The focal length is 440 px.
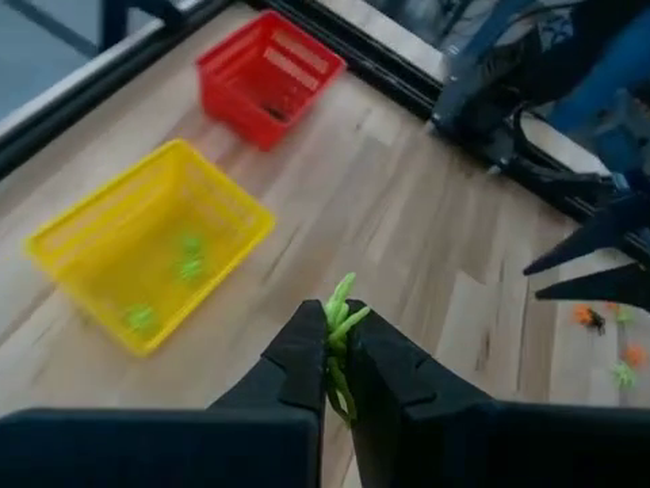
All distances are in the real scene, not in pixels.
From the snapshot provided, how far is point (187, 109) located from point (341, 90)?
21.2 centimetres

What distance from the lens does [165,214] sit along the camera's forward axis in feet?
1.258

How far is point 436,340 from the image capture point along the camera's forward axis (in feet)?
1.446

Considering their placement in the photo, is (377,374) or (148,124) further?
(148,124)

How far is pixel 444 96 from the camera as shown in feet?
2.001

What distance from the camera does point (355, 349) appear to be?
0.082 metres

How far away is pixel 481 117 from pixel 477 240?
17.0 cm

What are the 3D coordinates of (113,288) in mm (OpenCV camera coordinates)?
(-168, 35, 335)

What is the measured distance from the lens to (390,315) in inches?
17.05

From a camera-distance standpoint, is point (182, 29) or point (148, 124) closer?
point (148, 124)

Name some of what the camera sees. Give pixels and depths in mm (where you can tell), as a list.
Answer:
- yellow basket (149, 244): 364 mm
- light green spider trinket (341, 297)

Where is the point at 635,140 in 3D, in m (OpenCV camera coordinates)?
(0.199, -0.066, 0.294)

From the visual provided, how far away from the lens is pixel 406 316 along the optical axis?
441 millimetres

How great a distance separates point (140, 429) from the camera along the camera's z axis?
33mm

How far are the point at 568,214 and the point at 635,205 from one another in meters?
0.356

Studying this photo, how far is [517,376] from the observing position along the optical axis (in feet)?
1.511

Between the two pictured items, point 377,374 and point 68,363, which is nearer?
point 377,374

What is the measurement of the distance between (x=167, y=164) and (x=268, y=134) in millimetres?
120
